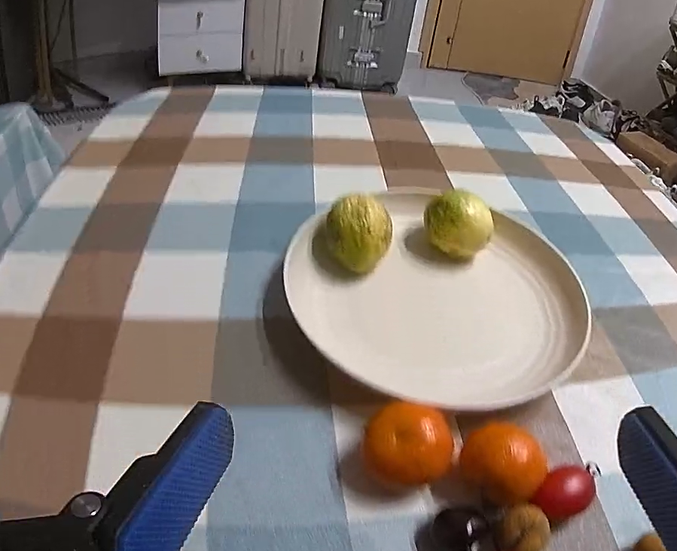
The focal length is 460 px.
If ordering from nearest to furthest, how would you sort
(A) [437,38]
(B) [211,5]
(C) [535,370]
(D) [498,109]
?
(C) [535,370]
(D) [498,109]
(B) [211,5]
(A) [437,38]

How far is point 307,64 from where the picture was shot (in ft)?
6.252

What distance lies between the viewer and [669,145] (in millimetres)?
1524

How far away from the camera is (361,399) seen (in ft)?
0.863

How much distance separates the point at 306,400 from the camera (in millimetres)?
261

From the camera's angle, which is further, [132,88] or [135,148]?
[132,88]

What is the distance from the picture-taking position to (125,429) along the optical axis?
0.234m

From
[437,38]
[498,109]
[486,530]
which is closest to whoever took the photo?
[486,530]

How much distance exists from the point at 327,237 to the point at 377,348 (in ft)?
0.301

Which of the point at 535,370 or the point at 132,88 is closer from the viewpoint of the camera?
the point at 535,370

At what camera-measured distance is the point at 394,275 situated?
0.340 meters

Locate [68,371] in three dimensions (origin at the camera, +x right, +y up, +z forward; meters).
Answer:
(-0.176, -0.060, 0.256)

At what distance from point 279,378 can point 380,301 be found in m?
0.092

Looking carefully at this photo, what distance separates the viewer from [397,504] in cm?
21.5

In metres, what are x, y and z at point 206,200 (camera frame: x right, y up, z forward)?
(-0.120, 0.067, 0.404)

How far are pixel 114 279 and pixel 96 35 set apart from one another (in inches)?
95.69

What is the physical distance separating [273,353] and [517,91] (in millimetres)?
2800

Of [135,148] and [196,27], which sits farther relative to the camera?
[196,27]

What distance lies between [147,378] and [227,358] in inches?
2.07

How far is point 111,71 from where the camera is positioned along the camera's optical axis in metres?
2.115

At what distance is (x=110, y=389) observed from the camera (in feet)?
0.827

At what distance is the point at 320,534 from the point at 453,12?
2.892 m

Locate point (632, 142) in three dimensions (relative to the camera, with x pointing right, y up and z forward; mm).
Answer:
(1166, 552, 1547)
